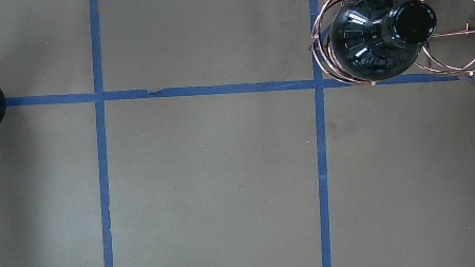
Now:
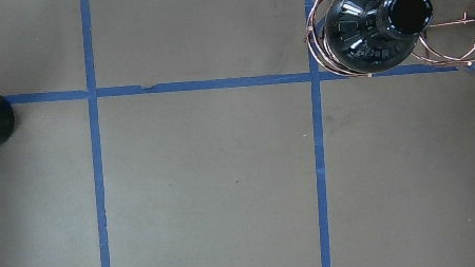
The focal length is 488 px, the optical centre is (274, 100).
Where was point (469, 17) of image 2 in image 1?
[471, 28]
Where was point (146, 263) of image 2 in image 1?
[149, 265]
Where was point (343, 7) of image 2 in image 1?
[349, 17]
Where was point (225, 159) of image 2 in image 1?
[229, 164]
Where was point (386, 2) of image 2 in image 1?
[392, 12]
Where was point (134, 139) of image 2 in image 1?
[140, 143]
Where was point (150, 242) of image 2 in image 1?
[153, 244]
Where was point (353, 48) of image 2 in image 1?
[357, 56]
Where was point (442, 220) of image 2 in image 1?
[442, 227]
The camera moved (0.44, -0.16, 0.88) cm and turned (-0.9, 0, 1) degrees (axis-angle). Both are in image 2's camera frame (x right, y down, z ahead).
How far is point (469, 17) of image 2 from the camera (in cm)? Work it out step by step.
In image 1: (471, 28)
Lens distortion: small
With the camera's turn undone = (471, 28) rotated by (0.9, 0, -1) degrees = (470, 17)
Parallax in x = 470 - 469 = 1 px, too small to triangulate
Depth by eye: about 52.4 cm
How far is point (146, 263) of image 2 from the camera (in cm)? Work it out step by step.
In image 1: (149, 265)
Lens distortion: small
With the camera's turn undone = (149, 265) rotated by (0.9, 0, -1) degrees = (152, 259)
Parallax in x = 152 - 146 = 6 px, too small to triangulate
Depth by eye: about 54.5 cm
